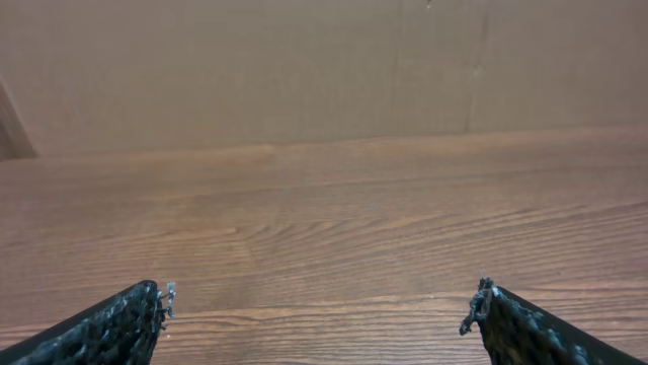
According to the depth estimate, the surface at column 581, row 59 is 578 mm from the camera.
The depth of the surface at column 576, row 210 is 404 mm.
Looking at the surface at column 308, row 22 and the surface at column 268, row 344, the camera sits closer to the surface at column 268, row 344.
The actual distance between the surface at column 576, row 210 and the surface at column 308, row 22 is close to 467 mm.
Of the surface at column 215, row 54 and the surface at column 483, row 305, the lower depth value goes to the surface at column 483, row 305.
